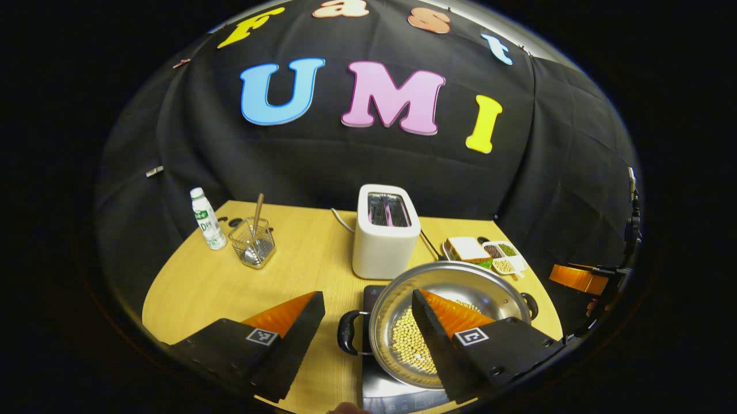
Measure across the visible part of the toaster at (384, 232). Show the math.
Real size ≈ 11.9 cm
Edge pixels: (355, 230), (418, 235)
Apparent size = sqrt((418 - 355)^2 + (235 - 230)^2) = 63 px
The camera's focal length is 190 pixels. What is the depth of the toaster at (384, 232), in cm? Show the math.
Distance = focal length * real size / apparent size = 190 * 11.9 / 63 = 35.9 cm
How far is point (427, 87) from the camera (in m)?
0.545
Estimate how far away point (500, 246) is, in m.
0.511
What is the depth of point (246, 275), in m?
0.346
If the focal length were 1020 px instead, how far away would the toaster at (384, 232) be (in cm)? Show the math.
Distance = focal length * real size / apparent size = 1020 * 11.9 / 63 = 192.7 cm
